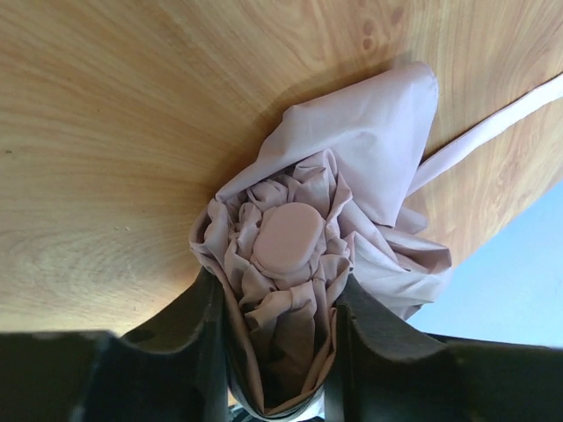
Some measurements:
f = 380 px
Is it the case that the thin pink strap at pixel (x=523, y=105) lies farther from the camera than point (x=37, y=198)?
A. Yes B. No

A

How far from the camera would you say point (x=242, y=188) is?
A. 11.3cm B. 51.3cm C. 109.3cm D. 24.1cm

A

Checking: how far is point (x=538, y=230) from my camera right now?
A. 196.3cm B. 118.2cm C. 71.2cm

C

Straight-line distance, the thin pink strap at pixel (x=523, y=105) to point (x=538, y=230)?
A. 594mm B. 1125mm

A

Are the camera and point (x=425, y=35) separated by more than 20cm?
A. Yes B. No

B

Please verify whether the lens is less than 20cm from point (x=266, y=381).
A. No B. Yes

B

